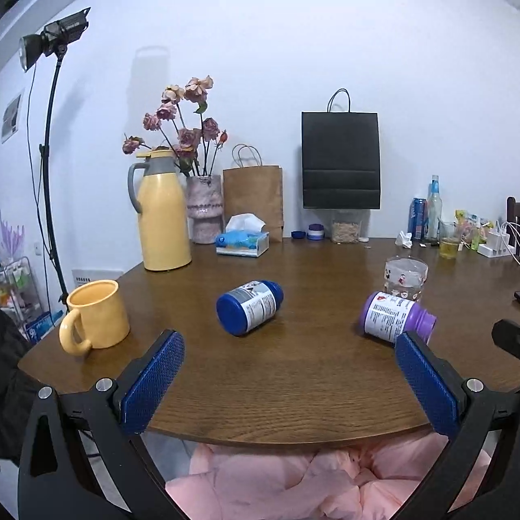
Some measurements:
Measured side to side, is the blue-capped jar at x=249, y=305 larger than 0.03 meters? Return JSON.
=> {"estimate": true}
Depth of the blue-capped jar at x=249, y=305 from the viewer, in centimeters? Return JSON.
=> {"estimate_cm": 32.9}
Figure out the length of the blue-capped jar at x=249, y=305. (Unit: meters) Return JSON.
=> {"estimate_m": 0.105}
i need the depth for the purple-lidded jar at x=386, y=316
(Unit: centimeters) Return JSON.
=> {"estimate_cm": 30.4}
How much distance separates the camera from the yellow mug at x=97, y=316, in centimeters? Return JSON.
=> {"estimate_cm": 27.1}
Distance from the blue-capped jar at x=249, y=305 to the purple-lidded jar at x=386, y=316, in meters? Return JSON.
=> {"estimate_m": 0.183}
